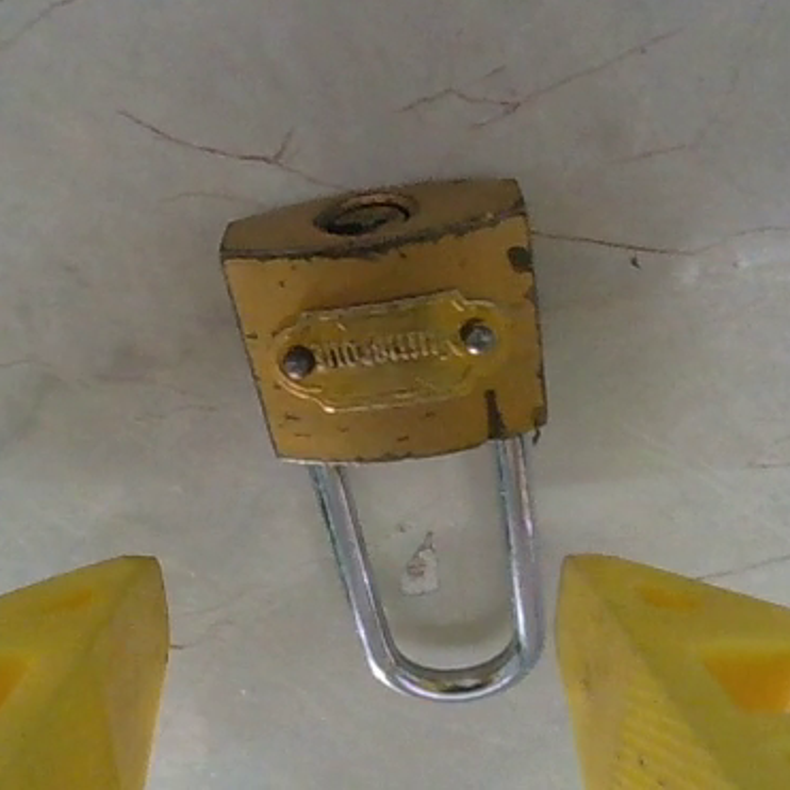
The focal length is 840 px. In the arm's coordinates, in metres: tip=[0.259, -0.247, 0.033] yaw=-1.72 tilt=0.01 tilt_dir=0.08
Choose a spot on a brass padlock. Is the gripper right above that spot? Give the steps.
Brass padlock: at (386, 301)
Spot straight below the gripper: (358, 503)
Offset right in the image: about 0.003 m
Offset up in the image: about 0.036 m
Image right, in the arm's axes = (cos(yaw), sin(yaw)) = (cos(-1.72), sin(-1.72)) = (-0.149, -0.989)
Image up, in the arm's axes = (-sin(yaw), cos(yaw)) = (0.989, -0.149)
Move = offset right * image right + offset up * image up = 0.003 * (-0.149, -0.989) + 0.036 * (0.989, -0.149) = (0.035, -0.008) m
New position = tip + move = (0.259, -0.247) + (0.035, -0.008) = (0.294, -0.255) m
Distance to move = sqrt(0.035^2 + (-0.008)^2) = 0.036 m
Lined up (within 0.02 m)? 0.036 >= 0.02, so no
